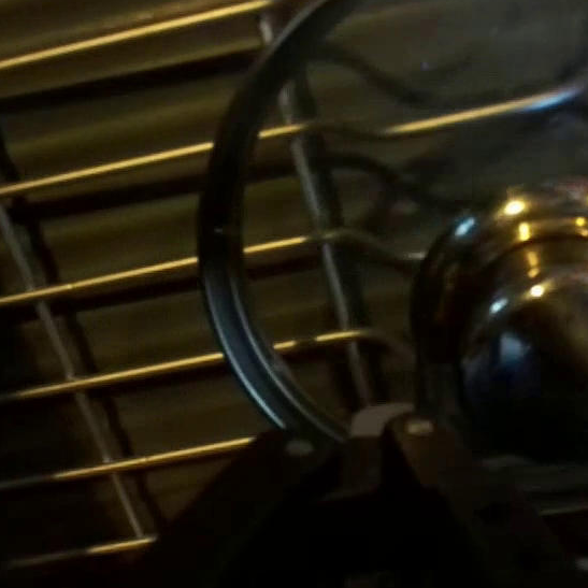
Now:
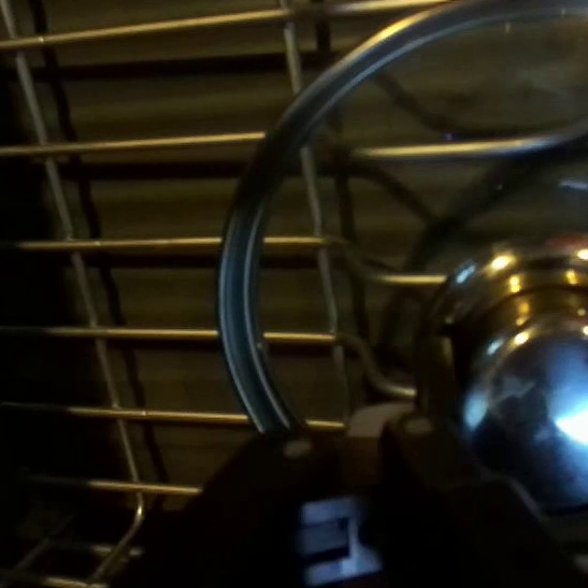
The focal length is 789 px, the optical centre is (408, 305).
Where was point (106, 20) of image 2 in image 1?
[40, 42]
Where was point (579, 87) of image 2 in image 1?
[556, 42]
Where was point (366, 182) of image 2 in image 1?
[349, 171]
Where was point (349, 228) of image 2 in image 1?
[339, 220]
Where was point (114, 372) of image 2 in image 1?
[98, 424]
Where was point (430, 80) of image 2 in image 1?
[407, 56]
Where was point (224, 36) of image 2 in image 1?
[180, 40]
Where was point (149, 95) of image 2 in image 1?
[102, 116]
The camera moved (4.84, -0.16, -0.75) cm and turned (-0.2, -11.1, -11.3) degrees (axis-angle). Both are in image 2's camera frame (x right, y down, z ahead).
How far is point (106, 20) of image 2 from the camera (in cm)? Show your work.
Same point in image 1: (40, 42)
Lens distortion: small
With the camera's turn undone = (40, 42) rotated by (0.2, 11.1, 11.3) degrees = (265, 6)
Parallax in x = 265 - 106 = 159 px
Pixels from centre = 265 - 408 = -143 px
Depth = (focal length · move right - pixels from centre · move ahead) / parallax = (789 · 4.84 - (-143) · (-0.75)) / 159 = (3818.76 - 107.25) / 159 = 3711.51 / 159 = 23.3 cm
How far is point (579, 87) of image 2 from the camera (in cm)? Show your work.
Same point in image 1: (556, 42)
Lens distortion: small
With the camera's turn undone = (556, 42) rotated by (0.2, 11.1, 11.3) degrees = (775, 74)
Parallax in x = 775 - 579 = 196 px
Pixels from centre = 775 - 408 = 367 px
Depth = (focal length · move right - pixels from centre · move ahead) / parallax = (789 · 4.84 - 367 · (-0.75)) / 196 = (3818.76 - (-275.25)) / 196 = 4094.01 / 196 = 20.9 cm
